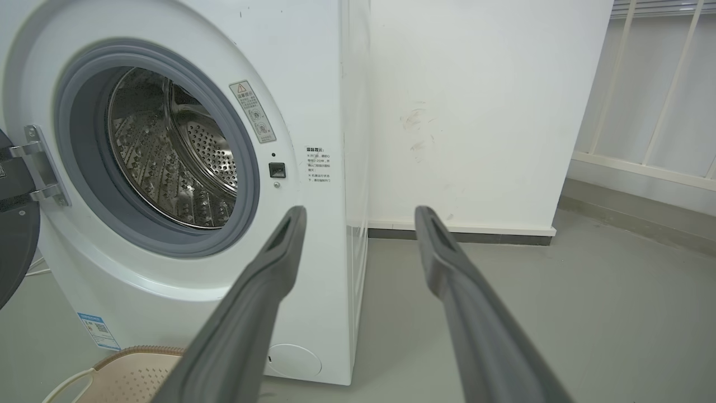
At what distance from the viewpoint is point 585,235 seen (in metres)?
1.103

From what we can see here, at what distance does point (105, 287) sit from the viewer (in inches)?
20.52

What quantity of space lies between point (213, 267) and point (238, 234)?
0.098 metres

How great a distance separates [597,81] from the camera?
118.2 centimetres

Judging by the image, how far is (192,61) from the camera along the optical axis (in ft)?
1.135

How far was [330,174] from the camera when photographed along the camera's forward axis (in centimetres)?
36.8

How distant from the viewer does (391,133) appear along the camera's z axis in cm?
95.9

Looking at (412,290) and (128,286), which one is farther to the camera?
(412,290)

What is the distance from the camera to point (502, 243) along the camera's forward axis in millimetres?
1075

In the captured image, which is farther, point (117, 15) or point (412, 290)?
point (412, 290)

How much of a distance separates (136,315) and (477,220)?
1.047 metres

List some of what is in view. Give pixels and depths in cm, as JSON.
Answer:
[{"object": "white railing", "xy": [664, 105], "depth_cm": 108.2}]

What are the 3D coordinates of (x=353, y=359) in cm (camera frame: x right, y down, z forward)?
(-0.6, 34.6, 58.7)

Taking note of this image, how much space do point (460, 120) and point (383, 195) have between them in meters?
0.372

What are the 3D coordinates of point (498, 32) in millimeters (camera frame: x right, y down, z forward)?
(414, -483, 796)

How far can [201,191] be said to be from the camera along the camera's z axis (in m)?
0.821

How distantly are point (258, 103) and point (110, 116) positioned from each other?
349 millimetres
